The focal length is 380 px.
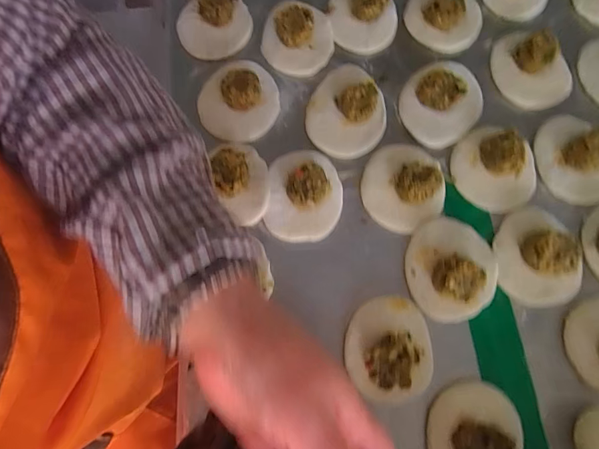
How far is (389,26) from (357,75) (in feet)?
0.26

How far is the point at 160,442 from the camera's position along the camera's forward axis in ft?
1.27

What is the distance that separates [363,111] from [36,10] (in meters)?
0.28

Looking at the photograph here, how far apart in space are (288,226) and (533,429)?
0.28 metres

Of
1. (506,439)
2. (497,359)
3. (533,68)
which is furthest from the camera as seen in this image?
(533,68)

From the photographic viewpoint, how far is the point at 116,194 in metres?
0.18

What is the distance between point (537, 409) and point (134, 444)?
37.9 centimetres

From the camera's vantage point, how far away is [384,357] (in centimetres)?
32.2

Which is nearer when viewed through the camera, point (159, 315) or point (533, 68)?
point (159, 315)

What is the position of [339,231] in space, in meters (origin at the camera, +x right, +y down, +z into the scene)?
(0.041, 0.007, 0.380)

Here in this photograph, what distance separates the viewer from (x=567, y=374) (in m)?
0.34

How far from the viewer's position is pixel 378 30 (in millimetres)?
436

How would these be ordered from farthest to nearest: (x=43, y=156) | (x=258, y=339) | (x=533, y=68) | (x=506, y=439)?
(x=533, y=68), (x=506, y=439), (x=43, y=156), (x=258, y=339)

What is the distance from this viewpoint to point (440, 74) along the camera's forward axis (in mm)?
393

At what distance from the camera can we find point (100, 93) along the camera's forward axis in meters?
0.20

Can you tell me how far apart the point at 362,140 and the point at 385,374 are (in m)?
0.23

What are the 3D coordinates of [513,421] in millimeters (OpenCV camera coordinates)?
(179, 165, 316)

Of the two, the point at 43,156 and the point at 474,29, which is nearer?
the point at 43,156

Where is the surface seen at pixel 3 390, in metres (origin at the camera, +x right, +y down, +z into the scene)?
(-0.137, 0.077, 0.177)

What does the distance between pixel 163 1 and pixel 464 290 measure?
0.52 meters

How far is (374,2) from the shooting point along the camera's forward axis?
41.8 cm

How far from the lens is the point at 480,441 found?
30.5cm

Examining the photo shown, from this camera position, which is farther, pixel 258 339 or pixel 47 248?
pixel 47 248
